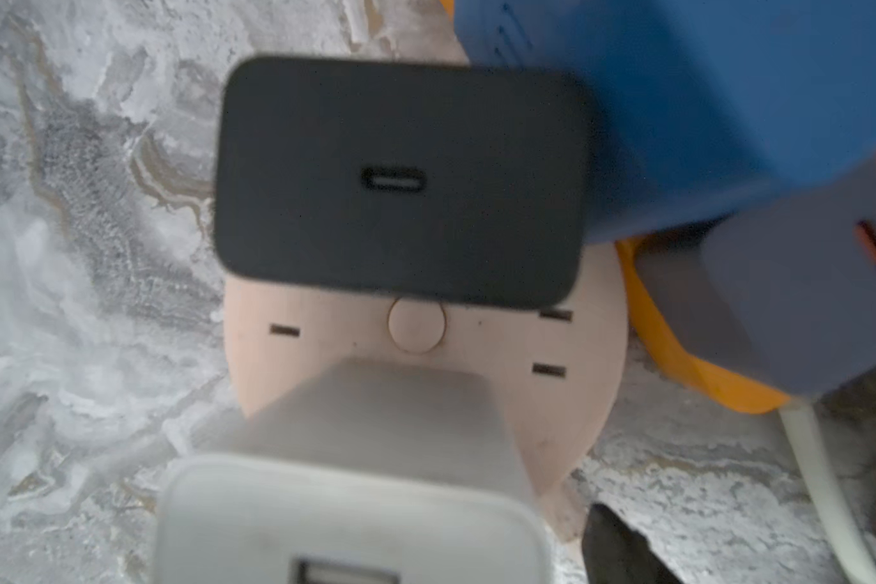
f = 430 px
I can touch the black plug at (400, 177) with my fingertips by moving 0 inches left, 3 inches up and 0 inches back.
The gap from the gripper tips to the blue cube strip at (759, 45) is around 4 inches.
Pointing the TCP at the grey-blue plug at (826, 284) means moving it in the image up.
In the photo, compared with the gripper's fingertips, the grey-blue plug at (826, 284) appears higher.
